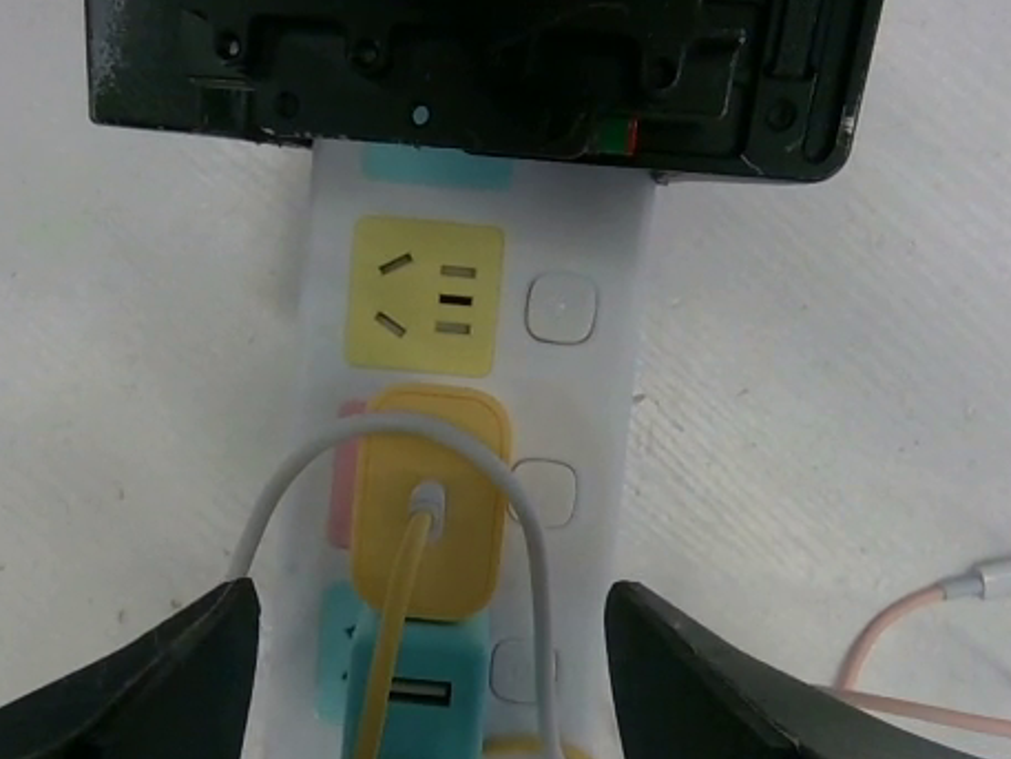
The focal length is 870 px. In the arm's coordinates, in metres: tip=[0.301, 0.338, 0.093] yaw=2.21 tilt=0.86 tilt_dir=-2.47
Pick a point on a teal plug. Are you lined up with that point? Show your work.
Teal plug: at (443, 667)
Where the gripper would land if it went straight down: (434, 591)
Error right in the picture: about 0.001 m
Error up in the picture: about -0.013 m
Picture right, in the arm's axes = (cos(yaw), sin(yaw)) = (cos(2.21), sin(2.21)) = (-0.597, 0.803)
Picture up, in the arm's axes = (-sin(yaw), cos(yaw)) = (-0.803, -0.597)
Move = error right * picture right + error up * picture up = 0.001 * (-0.597, 0.803) + (-0.013) * (-0.803, -0.597) = (0.010, 0.009) m
New position = tip + move = (0.301, 0.338) + (0.010, 0.009) = (0.311, 0.347) m
Length of the move = sqrt(0.010^2 + 0.009^2) = 0.013 m
Lined up (within 0.02 m)? 0.013 < 0.02, so yes
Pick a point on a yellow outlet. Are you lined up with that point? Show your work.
Yellow outlet: at (428, 279)
Where the gripper would land if it went straight down: (434, 591)
Error right in the picture: about -0.003 m
Error up in the picture: about 0.066 m
Picture right, in the arm's axes = (cos(yaw), sin(yaw)) = (cos(2.21), sin(2.21)) = (-0.597, 0.803)
Picture up, in the arm's axes = (-sin(yaw), cos(yaw)) = (-0.803, -0.597)
Move = error right * picture right + error up * picture up = -0.003 * (-0.597, 0.803) + 0.066 * (-0.803, -0.597) = (-0.051, -0.042) m
New position = tip + move = (0.301, 0.338) + (-0.051, -0.042) = (0.250, 0.296) m
Length of the move = sqrt((-0.051)^2 + (-0.042)^2) = 0.066 m
Lined up (within 0.02 m)? 0.066 >= 0.02, so no
